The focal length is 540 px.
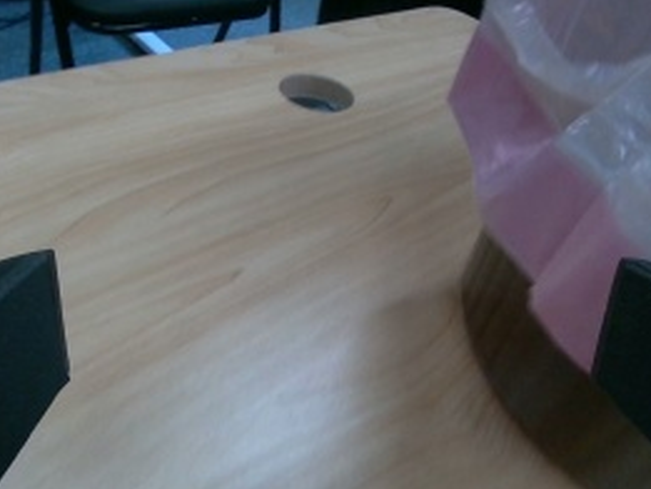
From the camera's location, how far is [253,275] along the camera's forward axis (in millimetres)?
223

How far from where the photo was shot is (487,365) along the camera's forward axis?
216mm

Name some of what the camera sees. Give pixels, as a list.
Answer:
- bag (624, 130)

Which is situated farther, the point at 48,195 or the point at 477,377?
the point at 48,195

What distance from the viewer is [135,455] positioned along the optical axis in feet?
0.519

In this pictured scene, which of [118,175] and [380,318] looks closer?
[380,318]

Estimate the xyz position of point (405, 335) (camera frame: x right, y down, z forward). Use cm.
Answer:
(3.1, 3.6, 21.7)

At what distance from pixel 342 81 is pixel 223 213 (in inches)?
6.64

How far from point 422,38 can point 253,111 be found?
21.0cm

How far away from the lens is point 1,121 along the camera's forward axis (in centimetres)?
26.3

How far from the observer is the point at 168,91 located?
1.043 feet

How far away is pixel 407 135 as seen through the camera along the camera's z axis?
0.335 m

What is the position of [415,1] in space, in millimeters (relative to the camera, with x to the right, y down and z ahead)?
(192, -530, 1204)

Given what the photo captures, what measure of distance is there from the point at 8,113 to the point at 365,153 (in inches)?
7.61

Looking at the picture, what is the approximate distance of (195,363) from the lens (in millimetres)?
187

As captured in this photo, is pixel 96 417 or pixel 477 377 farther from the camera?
pixel 477 377

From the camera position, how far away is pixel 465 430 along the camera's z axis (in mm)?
192

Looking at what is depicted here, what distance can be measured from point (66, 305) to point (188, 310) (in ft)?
0.147
